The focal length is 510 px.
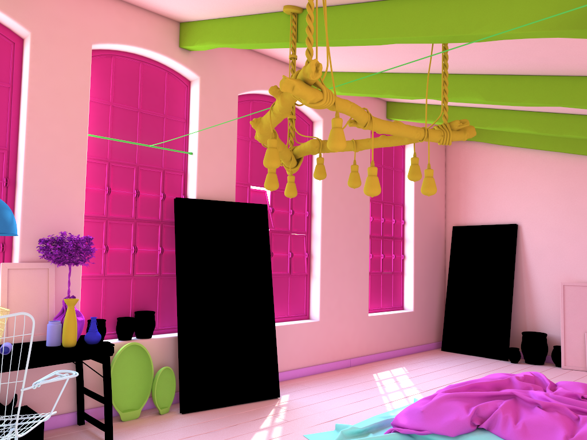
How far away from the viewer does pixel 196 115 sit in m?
5.77

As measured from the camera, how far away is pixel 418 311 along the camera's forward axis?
8705 mm

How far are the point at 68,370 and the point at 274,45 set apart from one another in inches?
122

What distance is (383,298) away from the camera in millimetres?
8381

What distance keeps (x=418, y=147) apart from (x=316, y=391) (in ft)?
15.7

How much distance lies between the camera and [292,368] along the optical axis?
6.61m

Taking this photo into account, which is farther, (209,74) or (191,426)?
(209,74)

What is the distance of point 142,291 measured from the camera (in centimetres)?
543

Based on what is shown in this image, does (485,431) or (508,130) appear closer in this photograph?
(485,431)

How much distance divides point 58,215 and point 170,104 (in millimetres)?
1845

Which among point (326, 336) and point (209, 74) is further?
point (326, 336)

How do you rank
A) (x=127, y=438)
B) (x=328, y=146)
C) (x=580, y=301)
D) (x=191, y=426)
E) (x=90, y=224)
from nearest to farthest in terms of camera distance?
1. (x=328, y=146)
2. (x=127, y=438)
3. (x=191, y=426)
4. (x=90, y=224)
5. (x=580, y=301)

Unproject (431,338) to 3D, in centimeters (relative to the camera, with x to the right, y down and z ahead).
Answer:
(243, 198, 896)

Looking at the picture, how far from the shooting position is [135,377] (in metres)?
5.04

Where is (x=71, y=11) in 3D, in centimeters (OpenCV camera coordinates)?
(-209, -202, 478)

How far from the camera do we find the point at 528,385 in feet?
15.4

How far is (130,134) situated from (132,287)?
1.62m

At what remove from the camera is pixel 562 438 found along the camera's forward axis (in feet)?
12.1

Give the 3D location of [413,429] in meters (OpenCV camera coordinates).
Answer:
(1.03, 1.75, 4.37)

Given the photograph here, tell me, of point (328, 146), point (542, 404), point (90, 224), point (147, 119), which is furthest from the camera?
point (147, 119)

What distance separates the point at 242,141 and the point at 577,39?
390 centimetres

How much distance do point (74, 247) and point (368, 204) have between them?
468cm

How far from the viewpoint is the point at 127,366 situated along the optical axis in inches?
197
